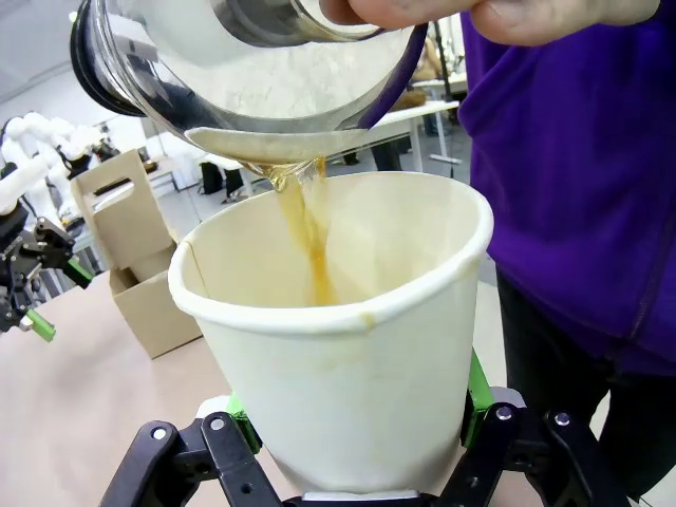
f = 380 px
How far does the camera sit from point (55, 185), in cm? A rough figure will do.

Roughly 223 cm.

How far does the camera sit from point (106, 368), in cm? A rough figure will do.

Roughly 41 cm.

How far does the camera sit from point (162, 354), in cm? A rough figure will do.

Roughly 41 cm.

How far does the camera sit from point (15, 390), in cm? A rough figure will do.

Roughly 39 cm.

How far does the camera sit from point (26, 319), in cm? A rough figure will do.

Roughly 30 cm.

